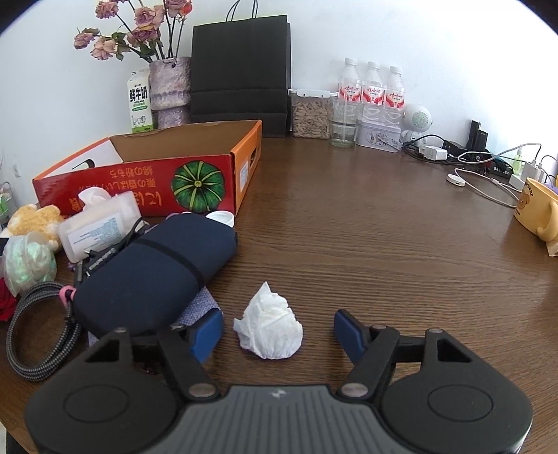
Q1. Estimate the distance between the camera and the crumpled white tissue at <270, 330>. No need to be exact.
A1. 14 centimeters.

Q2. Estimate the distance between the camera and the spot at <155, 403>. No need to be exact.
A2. 5 centimeters.

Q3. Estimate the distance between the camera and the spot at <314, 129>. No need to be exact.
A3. 59 centimeters.

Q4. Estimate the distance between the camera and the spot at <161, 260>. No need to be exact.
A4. 16 centimeters.

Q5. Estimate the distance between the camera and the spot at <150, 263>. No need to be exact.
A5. 16 centimeters.

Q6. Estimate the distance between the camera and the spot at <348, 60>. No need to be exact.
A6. 52 centimeters.

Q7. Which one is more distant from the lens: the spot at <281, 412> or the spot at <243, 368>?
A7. The spot at <243, 368>.

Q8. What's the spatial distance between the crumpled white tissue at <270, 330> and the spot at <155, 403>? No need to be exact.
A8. 10 centimeters.

